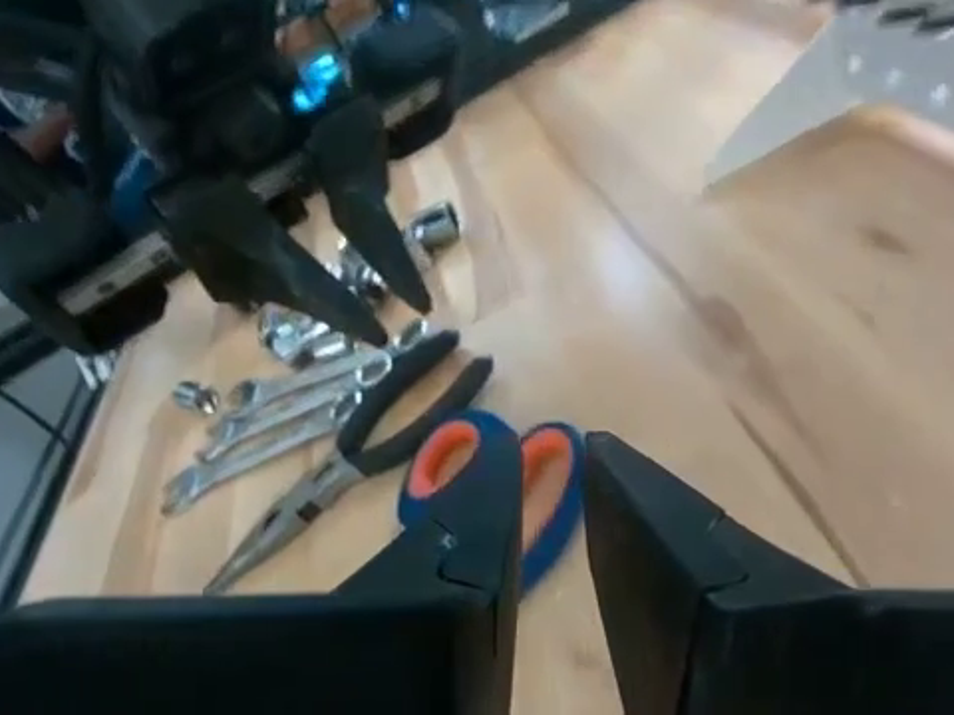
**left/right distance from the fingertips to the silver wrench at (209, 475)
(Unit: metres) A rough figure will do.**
0.17 metres to the left.

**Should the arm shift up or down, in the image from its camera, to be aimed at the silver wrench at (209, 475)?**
Down.

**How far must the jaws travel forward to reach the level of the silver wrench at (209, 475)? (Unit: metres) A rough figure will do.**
Approx. 0.20 metres.

